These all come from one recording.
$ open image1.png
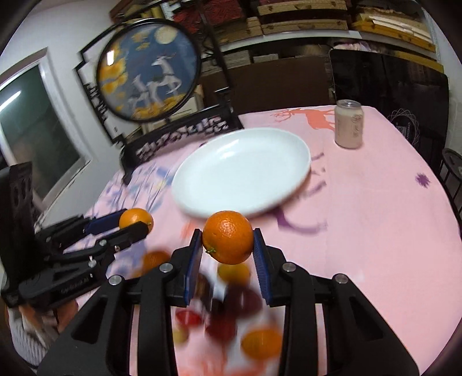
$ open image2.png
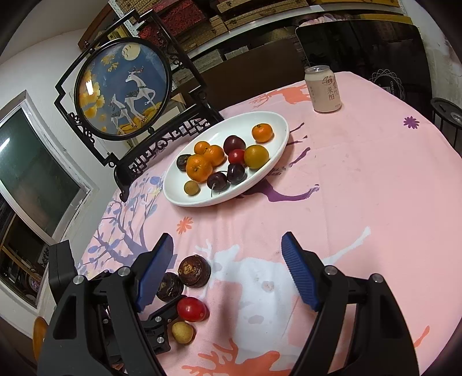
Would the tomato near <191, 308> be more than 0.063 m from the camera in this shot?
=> Yes.
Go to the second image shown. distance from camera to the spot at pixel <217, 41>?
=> 0.822 m.
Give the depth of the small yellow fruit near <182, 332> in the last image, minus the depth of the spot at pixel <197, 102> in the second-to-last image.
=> -0.995 m.
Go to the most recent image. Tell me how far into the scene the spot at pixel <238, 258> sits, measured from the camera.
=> 0.192 m.
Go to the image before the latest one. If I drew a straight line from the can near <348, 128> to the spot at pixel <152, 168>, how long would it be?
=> 0.499 m.
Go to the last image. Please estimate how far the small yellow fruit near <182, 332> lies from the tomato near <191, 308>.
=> 0.031 m.
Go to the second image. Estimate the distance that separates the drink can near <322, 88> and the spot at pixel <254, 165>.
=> 0.210 m.
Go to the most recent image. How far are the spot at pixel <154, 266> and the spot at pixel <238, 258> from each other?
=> 0.125 m.
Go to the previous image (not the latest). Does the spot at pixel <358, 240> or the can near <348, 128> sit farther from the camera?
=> The can near <348, 128>.
